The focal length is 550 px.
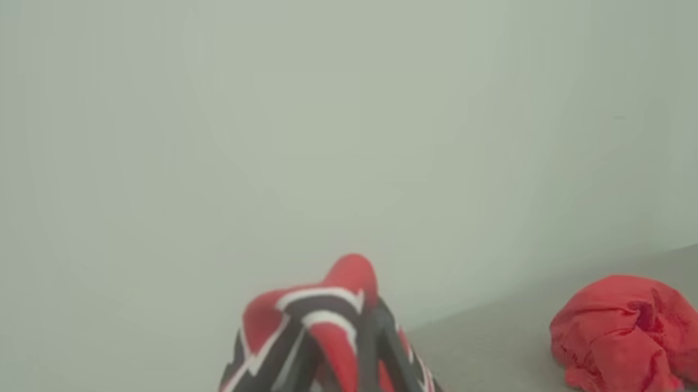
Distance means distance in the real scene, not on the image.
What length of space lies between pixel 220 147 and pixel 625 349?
46.4cm

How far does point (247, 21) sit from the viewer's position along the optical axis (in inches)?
24.59

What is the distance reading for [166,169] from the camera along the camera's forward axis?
0.606 m

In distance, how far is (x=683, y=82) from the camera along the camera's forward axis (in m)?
1.149

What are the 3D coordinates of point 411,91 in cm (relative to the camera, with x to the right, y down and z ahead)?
(8.5, -13.7, 76.3)

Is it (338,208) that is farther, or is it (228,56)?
(338,208)

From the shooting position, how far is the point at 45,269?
1.823 feet

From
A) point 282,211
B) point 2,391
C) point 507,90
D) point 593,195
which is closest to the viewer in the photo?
point 2,391

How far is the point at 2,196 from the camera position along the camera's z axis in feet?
1.720

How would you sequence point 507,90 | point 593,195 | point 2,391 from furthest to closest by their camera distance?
point 593,195 → point 507,90 → point 2,391

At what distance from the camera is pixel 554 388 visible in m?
0.524

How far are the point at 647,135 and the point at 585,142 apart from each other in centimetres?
21.3

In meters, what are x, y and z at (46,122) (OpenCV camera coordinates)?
(-0.283, -0.069, 0.536)

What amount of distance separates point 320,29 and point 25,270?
41.2 cm

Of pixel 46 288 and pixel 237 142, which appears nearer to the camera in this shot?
pixel 46 288

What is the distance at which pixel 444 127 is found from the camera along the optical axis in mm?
811

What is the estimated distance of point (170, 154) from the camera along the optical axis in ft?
1.986

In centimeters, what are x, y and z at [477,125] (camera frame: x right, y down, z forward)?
(19.5, -10.4, 84.6)

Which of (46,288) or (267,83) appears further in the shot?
(267,83)

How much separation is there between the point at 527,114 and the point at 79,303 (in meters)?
0.701

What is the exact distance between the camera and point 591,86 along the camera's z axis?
3.204ft

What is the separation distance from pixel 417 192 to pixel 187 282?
1.156ft

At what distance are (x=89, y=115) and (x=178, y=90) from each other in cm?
9.2
